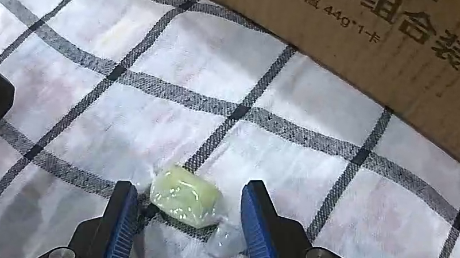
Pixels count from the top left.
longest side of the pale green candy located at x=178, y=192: 0.026 m.
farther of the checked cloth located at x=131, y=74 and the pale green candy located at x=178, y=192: The checked cloth.
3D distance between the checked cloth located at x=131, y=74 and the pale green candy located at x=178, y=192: 0.063 m.
